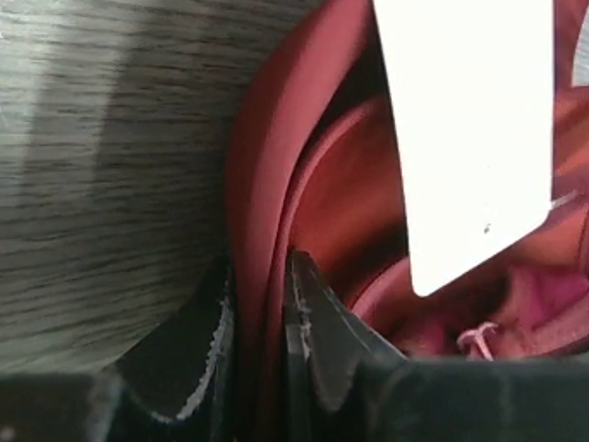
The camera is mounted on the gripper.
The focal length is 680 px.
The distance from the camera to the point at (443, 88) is 0.133 meters.
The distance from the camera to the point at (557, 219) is 0.191 meters.
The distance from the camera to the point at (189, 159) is 0.142 meters.
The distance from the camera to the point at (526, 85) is 0.148 meters.
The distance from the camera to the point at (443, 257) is 0.159 meters.
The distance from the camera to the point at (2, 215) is 0.114 meters.
